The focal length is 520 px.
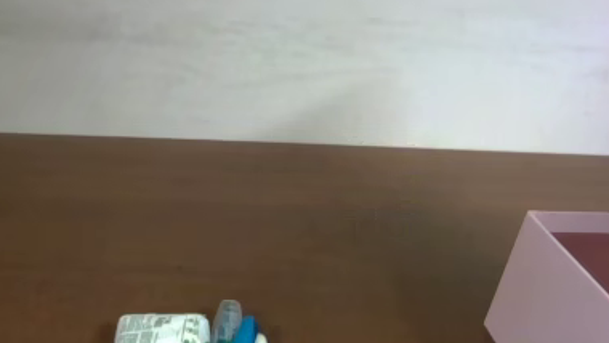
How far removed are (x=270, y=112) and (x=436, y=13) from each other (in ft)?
0.676

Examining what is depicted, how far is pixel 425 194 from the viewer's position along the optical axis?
553 mm

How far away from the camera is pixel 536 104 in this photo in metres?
0.652

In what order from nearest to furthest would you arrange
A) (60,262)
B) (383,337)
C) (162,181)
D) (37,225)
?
(383,337) < (60,262) < (37,225) < (162,181)

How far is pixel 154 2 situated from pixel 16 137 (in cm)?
23.3

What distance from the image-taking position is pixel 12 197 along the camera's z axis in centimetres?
45.8

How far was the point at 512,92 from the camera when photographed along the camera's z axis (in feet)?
2.104

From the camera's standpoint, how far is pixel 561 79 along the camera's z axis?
0.640m

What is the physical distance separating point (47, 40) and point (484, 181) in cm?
50.3

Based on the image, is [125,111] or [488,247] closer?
[488,247]

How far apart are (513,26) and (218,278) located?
429 mm

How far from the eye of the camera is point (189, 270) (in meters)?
0.393

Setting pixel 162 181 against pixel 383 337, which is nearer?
pixel 383 337

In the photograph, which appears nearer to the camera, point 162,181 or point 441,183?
point 162,181

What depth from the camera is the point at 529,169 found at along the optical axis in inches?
25.16

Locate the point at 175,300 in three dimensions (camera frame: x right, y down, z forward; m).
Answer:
(-0.093, 0.093, 0.360)

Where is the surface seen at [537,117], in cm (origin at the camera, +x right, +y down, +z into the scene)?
(26.8, -6.1, 65.9)

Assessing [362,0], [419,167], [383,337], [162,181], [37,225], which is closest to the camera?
[383,337]

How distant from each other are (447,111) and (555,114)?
12.6 centimetres

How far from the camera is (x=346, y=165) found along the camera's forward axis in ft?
1.956

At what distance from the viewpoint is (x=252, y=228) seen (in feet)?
1.507

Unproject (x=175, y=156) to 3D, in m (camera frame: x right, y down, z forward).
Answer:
(-0.146, -0.017, 0.575)

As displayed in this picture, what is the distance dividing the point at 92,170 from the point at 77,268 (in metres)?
0.174
